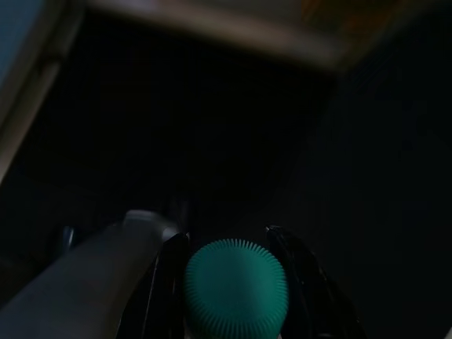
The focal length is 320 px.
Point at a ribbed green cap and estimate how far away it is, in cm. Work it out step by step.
Location: (235, 284)
Opposite edges: (185, 300), (287, 300)
Size in pixels = 287 - 185 = 102 px
Physical size: about 2.5 cm
Distance from the camera = focal length * physical size / size in pixels = 320 * 2.5 / 102 = 7.8 cm
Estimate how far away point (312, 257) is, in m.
0.083
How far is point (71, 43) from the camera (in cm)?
62.7
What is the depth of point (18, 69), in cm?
58.8
